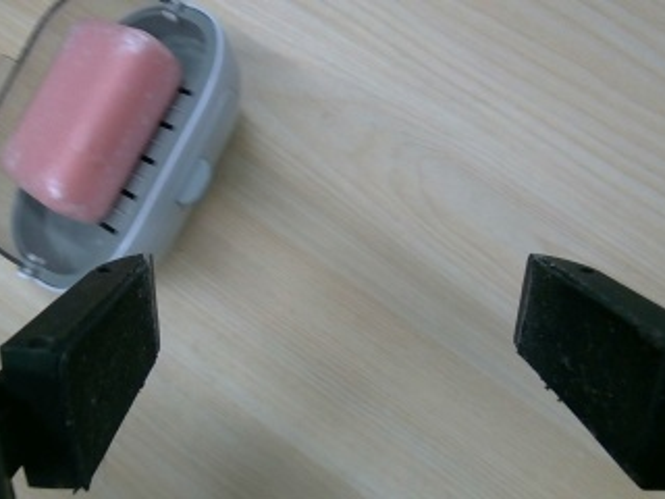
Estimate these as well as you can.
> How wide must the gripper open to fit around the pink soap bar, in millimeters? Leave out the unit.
48
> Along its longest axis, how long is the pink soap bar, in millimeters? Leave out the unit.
77
